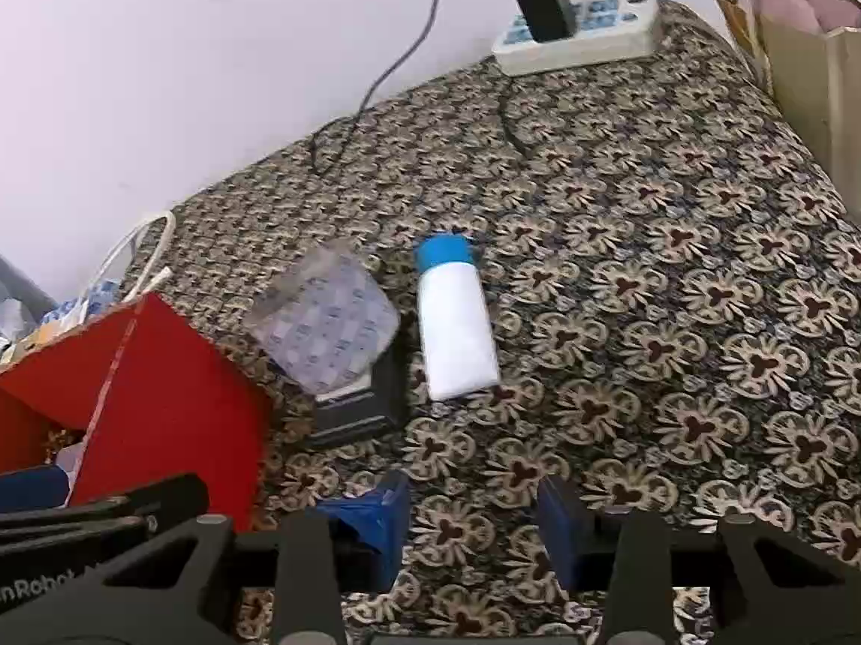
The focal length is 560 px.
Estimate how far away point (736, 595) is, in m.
0.065
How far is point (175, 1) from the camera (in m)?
0.487
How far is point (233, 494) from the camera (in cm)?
32.2
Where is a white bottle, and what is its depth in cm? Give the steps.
Location: (455, 328)
Opposite edges: (418, 322), (487, 310)
Apparent size = √((487 − 418)² + (322 − 310)²) = 70 px
Physical size ≈ 4.4 cm
Distance from the camera = focal length × physical size ÷ apparent size = 560 × 4.4 ÷ 70 = 35.2 cm
